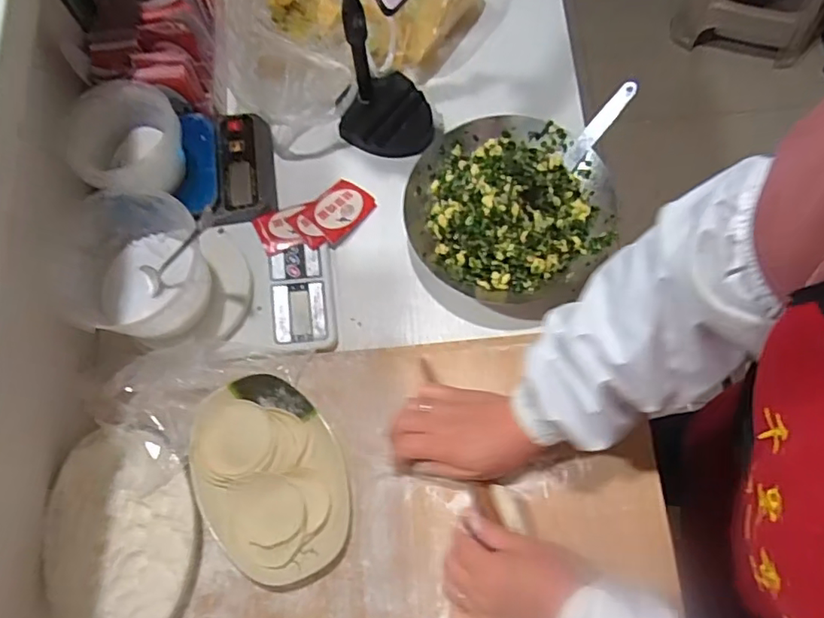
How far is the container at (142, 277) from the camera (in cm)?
56.9
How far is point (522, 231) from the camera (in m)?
0.569
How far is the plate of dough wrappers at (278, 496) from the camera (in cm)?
54.4
